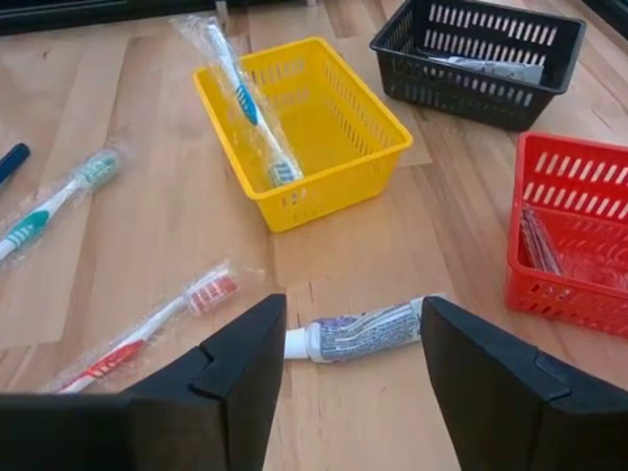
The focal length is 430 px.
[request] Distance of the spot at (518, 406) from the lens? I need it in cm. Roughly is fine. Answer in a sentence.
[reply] Along the camera's viewing axis, the spot at (518, 406) is 6 cm out.
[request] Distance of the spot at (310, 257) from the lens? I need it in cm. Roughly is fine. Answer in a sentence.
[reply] Along the camera's viewing axis, the spot at (310, 257) is 29 cm out.
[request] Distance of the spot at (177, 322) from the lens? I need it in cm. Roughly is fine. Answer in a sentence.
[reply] Along the camera's viewing axis, the spot at (177, 322) is 27 cm out.
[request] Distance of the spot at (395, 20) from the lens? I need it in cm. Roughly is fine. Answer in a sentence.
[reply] Along the camera's viewing axis, the spot at (395, 20) is 38 cm out.
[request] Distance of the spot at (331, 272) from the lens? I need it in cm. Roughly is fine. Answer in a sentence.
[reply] Along the camera's viewing axis, the spot at (331, 272) is 29 cm out.
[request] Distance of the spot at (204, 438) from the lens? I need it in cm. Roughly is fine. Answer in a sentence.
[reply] Along the camera's viewing axis, the spot at (204, 438) is 5 cm out.
